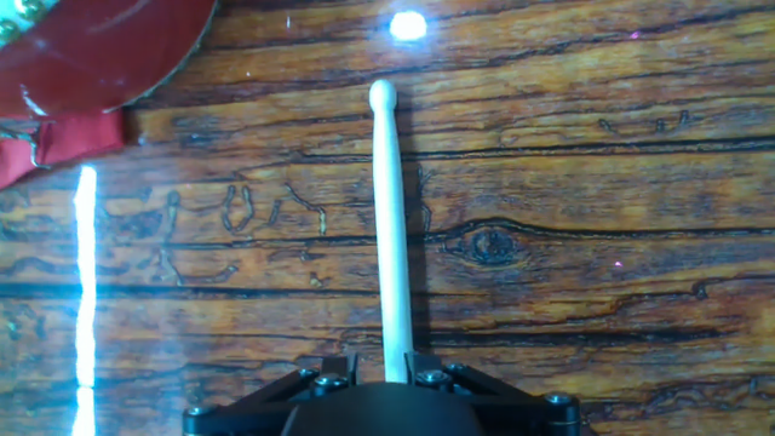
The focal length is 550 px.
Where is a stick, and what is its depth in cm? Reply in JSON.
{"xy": [388, 218], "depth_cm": 26.5}
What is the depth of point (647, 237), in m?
0.272
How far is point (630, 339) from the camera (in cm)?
27.0
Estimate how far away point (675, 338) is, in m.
0.268
